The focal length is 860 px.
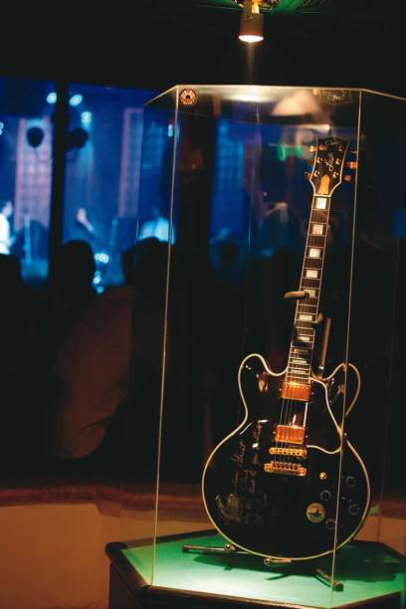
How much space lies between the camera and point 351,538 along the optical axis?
7.43 feet

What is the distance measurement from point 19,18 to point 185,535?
2.37 metres

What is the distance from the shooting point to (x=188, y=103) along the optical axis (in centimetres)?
239

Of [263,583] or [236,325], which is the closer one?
[263,583]

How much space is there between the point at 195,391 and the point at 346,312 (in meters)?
0.69

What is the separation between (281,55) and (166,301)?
1.83 m

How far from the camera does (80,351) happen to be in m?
3.32

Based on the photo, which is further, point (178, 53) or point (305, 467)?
point (178, 53)

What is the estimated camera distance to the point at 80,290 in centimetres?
369

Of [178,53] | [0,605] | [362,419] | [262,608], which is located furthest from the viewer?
[178,53]

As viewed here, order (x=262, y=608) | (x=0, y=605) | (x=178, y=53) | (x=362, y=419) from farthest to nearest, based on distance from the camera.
(x=178, y=53) > (x=0, y=605) > (x=362, y=419) > (x=262, y=608)

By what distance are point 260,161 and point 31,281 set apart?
2806 mm

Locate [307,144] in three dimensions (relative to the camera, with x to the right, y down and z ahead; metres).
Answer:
(0.32, -0.48, 2.58)

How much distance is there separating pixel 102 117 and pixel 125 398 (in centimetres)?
318

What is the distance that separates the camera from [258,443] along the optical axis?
235 centimetres

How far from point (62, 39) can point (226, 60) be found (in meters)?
0.75

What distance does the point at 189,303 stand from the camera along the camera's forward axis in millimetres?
2641

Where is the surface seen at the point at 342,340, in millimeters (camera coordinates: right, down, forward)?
(400, 104, 2447)

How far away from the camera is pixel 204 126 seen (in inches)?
98.3

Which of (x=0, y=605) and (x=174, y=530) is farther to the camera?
(x=0, y=605)

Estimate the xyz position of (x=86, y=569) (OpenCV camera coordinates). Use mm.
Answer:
(-444, 1007, 3252)

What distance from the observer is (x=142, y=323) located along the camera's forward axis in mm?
2609

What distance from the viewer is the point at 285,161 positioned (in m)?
2.69
